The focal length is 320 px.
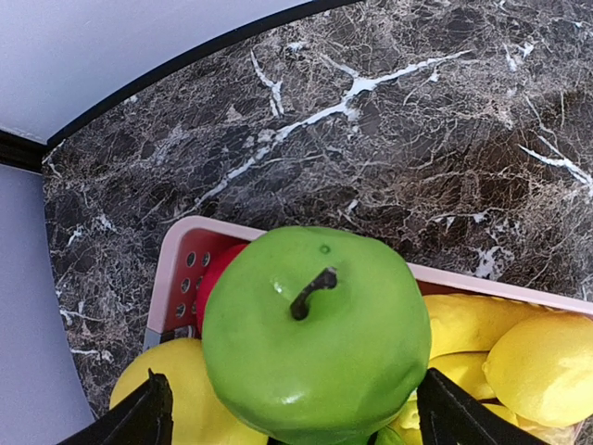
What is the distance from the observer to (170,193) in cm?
25.0

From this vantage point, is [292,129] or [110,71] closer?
[292,129]

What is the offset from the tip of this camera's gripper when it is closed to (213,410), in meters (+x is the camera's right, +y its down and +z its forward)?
(-0.032, 0.019, 0.015)

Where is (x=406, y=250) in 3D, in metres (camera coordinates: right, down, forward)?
(0.081, 0.018, 0.207)

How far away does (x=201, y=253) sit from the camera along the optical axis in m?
0.17

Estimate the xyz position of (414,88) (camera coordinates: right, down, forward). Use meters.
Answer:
(0.096, -0.102, 0.214)

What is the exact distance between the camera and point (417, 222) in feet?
0.68

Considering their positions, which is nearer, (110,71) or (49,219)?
(110,71)

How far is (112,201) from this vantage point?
0.869ft

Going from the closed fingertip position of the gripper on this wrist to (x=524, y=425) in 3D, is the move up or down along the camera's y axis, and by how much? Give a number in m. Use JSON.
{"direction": "down", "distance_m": 0.058}

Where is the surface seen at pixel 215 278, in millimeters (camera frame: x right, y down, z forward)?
(-38, 29, 163)

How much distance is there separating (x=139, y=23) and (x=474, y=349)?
35.4 centimetres

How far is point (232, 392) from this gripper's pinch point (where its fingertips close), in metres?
0.02

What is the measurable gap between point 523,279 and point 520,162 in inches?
3.40

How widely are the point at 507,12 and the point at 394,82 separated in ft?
0.49

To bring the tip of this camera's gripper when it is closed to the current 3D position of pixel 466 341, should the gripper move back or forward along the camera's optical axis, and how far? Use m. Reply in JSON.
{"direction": "forward", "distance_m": 0.063}

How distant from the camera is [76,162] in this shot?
28.3 centimetres

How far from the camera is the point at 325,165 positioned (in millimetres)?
224

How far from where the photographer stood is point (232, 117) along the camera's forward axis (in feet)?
0.80

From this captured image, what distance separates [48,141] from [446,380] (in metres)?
0.45

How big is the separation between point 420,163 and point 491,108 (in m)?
0.08

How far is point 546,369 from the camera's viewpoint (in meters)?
0.11

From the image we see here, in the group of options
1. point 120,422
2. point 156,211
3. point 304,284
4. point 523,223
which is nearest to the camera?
point 120,422

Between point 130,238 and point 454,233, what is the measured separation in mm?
261

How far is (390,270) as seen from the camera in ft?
0.29

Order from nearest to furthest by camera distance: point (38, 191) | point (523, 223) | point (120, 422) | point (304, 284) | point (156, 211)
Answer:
point (120, 422) < point (304, 284) < point (523, 223) < point (156, 211) < point (38, 191)
